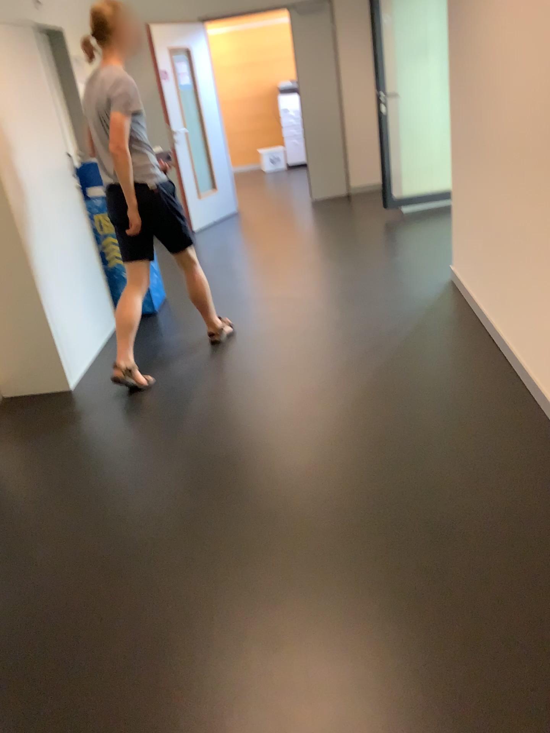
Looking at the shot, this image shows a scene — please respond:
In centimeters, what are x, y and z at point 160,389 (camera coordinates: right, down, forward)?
(-62, 13, 328)

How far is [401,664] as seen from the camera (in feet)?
5.26

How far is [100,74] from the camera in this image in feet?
9.68

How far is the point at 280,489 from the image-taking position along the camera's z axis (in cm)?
234

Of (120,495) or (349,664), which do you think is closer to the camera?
(349,664)

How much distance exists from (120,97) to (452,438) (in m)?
2.23

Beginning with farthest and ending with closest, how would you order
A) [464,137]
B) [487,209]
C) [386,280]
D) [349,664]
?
[386,280] > [464,137] > [487,209] > [349,664]

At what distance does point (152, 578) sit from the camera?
2.02m

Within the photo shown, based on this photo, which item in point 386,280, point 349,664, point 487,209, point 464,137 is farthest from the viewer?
point 386,280

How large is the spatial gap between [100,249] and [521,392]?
280cm

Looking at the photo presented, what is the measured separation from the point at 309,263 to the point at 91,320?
1822 mm

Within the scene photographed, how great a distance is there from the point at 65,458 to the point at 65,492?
0.28 metres

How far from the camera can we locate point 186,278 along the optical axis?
3457 mm

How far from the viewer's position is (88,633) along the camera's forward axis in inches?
73.0

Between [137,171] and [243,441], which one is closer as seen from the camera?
[243,441]

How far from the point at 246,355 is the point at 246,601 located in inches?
70.5

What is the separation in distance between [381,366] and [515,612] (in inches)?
61.9

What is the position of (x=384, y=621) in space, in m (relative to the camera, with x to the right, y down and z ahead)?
(0.31, 0.73, 1.73)

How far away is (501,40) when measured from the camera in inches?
98.7

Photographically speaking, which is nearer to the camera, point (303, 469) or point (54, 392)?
point (303, 469)

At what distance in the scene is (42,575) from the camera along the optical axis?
2107mm

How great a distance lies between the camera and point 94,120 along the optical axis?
119 inches

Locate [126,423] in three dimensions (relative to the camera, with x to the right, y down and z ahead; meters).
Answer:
(-0.73, 0.29, 2.99)
